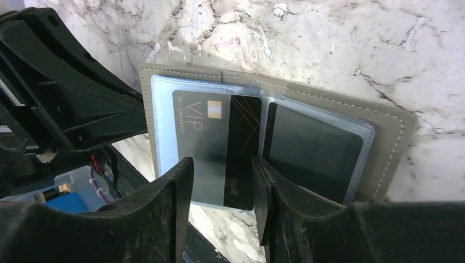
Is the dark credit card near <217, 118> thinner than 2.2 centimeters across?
No.
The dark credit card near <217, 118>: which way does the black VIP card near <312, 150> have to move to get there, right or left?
left
